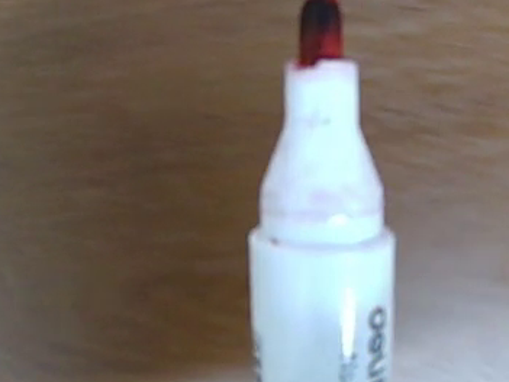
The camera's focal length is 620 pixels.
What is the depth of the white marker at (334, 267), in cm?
5.7
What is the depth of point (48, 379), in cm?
12.7
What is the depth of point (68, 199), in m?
0.132
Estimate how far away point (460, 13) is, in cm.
14.7
